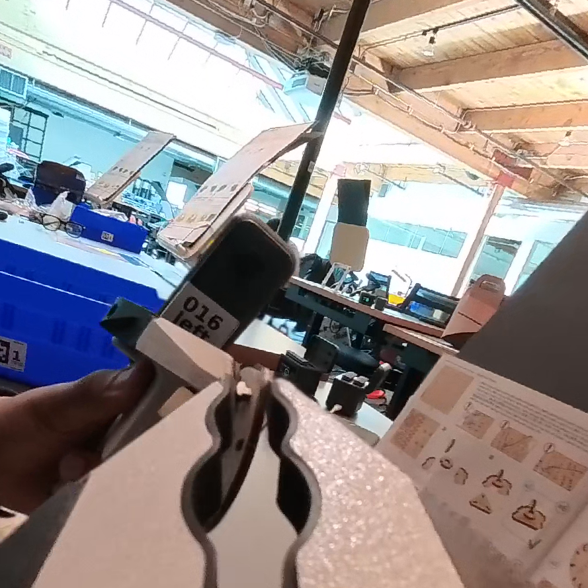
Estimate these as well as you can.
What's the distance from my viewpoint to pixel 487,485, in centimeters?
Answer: 38.0 cm
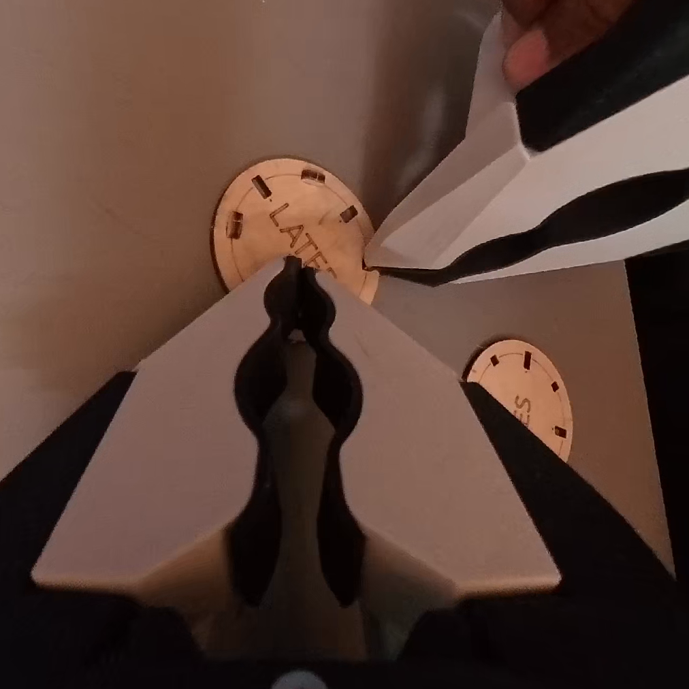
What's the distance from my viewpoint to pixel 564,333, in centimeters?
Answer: 21.4 cm
